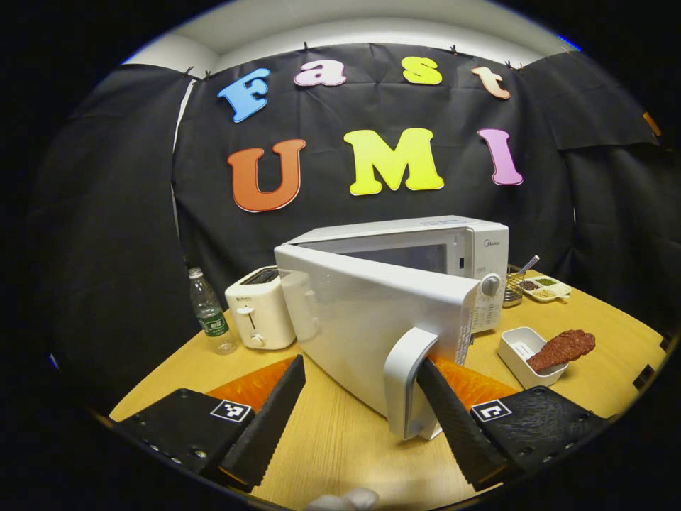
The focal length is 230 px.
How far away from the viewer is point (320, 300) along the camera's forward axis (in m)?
0.250

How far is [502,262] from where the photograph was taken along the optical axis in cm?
31.2

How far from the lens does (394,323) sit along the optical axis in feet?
0.510

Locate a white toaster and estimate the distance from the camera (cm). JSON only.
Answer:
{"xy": [259, 312], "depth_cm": 40.8}

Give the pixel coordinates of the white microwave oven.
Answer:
(411, 248)

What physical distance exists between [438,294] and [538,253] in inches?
36.68

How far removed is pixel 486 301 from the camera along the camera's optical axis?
1.113ft

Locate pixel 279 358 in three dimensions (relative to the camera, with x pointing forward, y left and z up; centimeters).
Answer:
(40.2, 12.9, -23.2)

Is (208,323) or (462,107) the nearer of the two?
(208,323)

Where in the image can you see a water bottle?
(211,316)

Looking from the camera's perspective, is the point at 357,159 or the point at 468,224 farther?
the point at 357,159

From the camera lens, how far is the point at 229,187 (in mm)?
743

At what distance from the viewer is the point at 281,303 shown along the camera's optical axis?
0.429 metres

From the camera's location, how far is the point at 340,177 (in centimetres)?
75.2

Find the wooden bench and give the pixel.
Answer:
(340,440)

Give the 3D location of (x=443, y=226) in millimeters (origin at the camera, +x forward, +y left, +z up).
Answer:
(357, -174, 58)

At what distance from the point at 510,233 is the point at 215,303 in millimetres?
976

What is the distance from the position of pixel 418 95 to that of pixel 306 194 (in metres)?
0.666

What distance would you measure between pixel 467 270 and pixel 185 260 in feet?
3.036

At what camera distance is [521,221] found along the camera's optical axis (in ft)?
2.204

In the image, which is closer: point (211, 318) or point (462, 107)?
point (211, 318)
